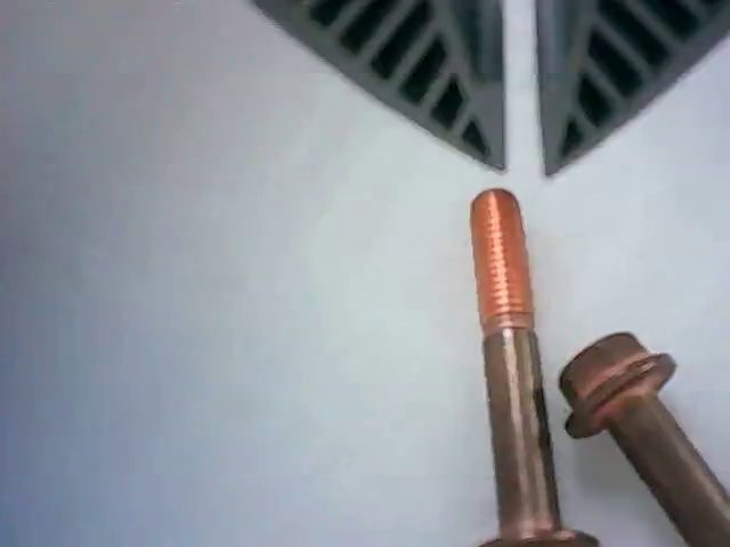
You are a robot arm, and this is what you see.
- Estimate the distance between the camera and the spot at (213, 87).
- 7.3in
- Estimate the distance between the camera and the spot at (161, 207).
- 8.0in
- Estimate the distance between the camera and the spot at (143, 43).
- 7.0in
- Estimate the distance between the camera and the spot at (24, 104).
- 7.3in
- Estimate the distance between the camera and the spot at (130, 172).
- 7.8in
